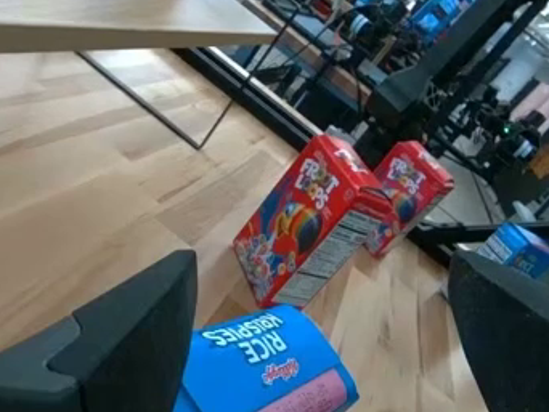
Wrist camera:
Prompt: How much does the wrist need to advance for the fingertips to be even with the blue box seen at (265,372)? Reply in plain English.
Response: The fingertips would come level with the blue box seen at (265,372) after a forward move of 2.2 centimetres.

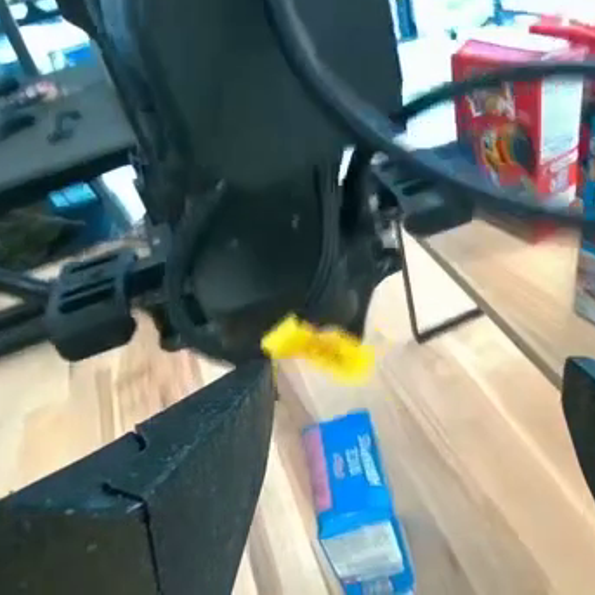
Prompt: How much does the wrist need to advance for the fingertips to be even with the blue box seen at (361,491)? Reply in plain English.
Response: The fingertips would come level with the blue box seen at (361,491) after a forward move of 14.0 centimetres.

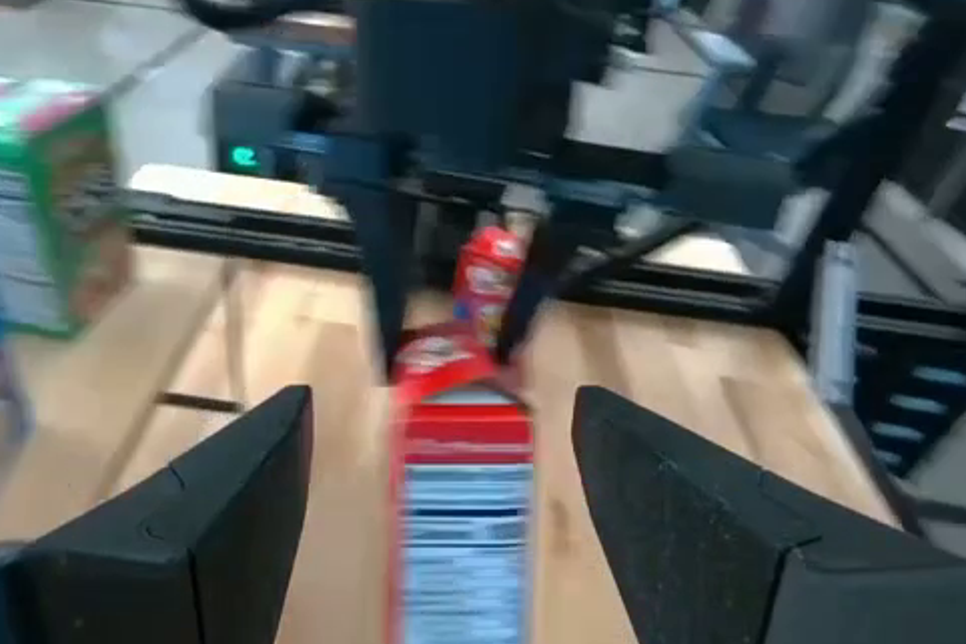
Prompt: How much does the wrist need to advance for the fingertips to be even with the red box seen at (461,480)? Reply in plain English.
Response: The fingertips would come level with the red box seen at (461,480) after a forward move of 6.2 centimetres.

